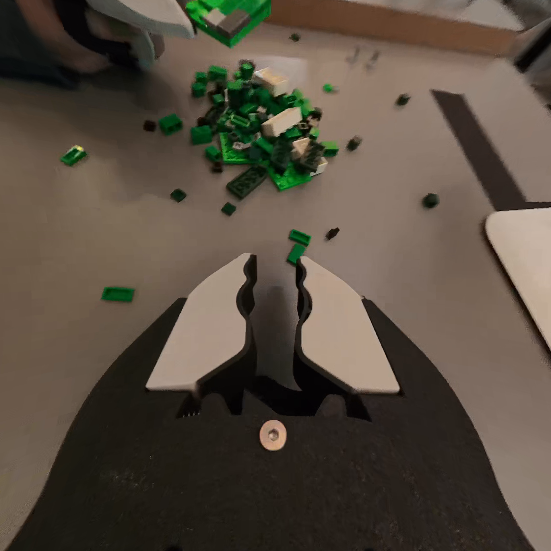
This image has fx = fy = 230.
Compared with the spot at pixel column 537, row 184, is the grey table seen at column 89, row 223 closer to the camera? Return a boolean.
true
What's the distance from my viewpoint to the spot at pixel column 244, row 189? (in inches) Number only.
7
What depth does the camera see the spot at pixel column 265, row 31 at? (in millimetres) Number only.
278
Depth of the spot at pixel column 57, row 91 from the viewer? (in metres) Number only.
0.19
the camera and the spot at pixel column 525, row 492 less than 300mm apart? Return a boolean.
true
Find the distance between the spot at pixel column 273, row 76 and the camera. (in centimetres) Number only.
22
